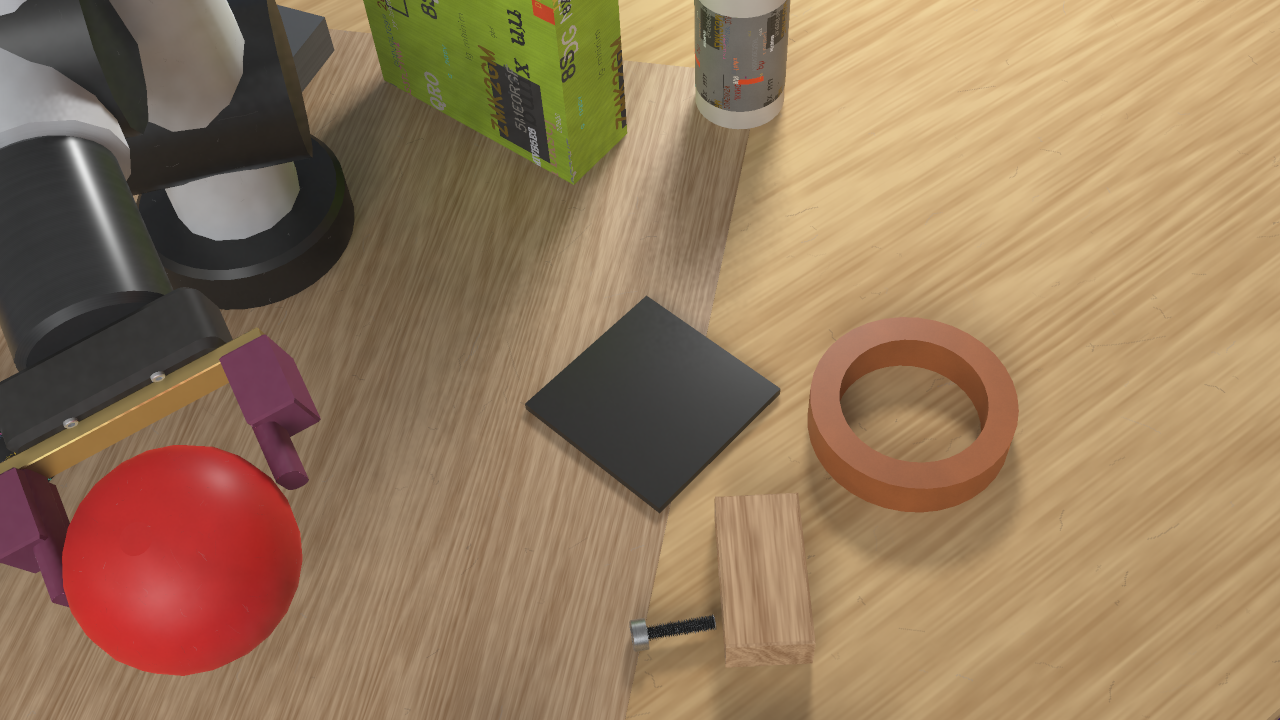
**What is the distance between the camera and the bolt at pixel (666,629)? Answer in a sentence.**
The camera is 647mm from the bolt at pixel (666,629).

**Please report the distance between the lens and the block at pixel (763,581). Tell me briefly.**
About 643mm.

**Please estimate how far the block at pixel (763,581) lies from the tile at pixel (652,402). Tell me briefly.**
Close to 129mm.

**the depth at the point at (524,45)? Tell me briefly.**
Close to 757mm.

**Please tell me the depth of the tile at pixel (652,402) as seen from the camera. Tell me briefly.**
About 728mm.

**Which object lies further away from the lens, the point at (995,91) or the point at (136,43)? Answer in a sentence.**
The point at (995,91), it's more distant.

**Compare the depth of the point at (219,635) and the point at (387,179). Which is farther? Answer in a sentence.**
The point at (387,179), it's more distant.

**Measure the bolt at pixel (666,629) to the point at (995,91), straight line. Answer in a sentence.**
They're about 424mm apart.

